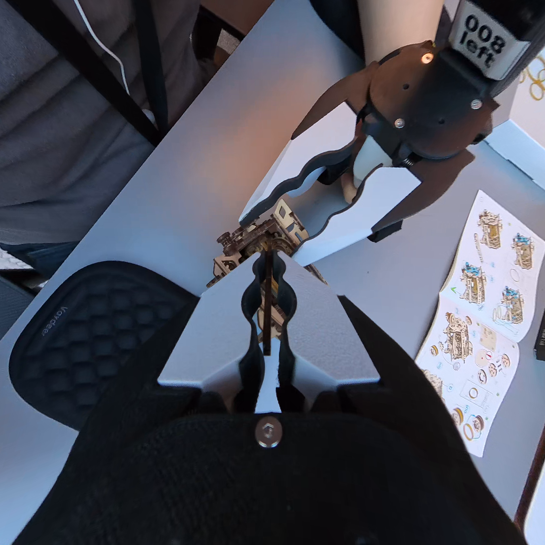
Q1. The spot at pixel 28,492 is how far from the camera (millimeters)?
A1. ~175 mm

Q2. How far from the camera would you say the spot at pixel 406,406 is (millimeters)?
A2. ~58 mm

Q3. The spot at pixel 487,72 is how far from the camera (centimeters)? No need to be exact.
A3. ~13 cm

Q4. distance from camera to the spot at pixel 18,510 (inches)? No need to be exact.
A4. ~7 in

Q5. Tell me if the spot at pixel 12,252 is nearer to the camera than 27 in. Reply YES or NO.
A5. YES

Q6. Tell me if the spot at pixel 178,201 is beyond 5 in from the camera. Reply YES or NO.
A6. YES

